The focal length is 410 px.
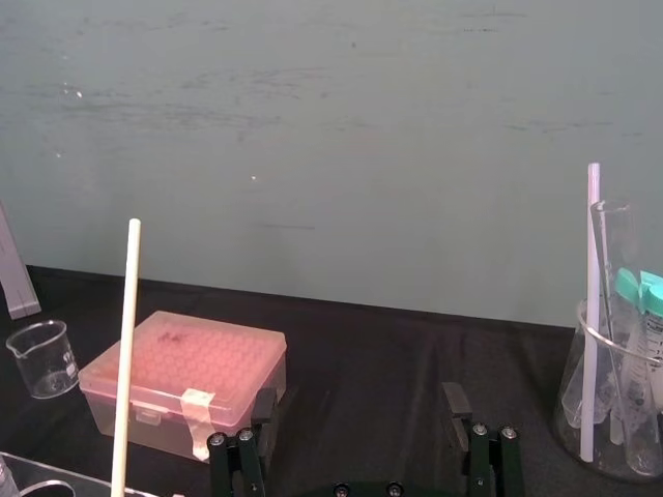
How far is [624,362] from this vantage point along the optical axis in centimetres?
24.5

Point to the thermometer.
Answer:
(127, 353)

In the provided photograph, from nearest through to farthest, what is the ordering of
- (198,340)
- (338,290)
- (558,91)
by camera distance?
(198,340) → (558,91) → (338,290)

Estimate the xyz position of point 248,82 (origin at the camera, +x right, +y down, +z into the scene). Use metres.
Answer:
(-0.139, -0.276, 0.647)

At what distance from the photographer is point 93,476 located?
10.22 inches

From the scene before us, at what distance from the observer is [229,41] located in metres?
0.627

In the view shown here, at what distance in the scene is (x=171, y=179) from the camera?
752 millimetres

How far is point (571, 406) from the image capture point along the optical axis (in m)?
0.285

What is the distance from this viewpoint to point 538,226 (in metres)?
0.635

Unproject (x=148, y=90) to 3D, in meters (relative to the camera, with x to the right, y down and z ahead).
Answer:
(-0.318, -0.280, 0.688)

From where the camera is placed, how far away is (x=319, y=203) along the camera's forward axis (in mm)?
706

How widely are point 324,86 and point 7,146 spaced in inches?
25.77

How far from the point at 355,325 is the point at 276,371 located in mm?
134

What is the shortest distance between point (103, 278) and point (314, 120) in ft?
1.251

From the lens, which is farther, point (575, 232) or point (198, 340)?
point (575, 232)

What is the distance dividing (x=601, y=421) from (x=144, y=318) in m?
0.410

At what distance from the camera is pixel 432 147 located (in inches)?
24.57

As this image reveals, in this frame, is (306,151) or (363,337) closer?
(363,337)
